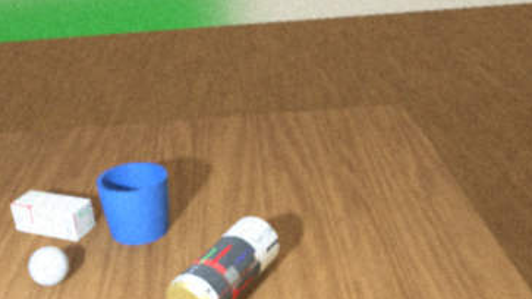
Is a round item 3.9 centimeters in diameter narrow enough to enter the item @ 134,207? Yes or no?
Yes.

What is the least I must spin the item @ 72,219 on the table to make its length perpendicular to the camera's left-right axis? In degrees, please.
67

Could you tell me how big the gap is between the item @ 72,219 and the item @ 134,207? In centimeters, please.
2.1

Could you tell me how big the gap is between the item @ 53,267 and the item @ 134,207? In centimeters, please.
7.1

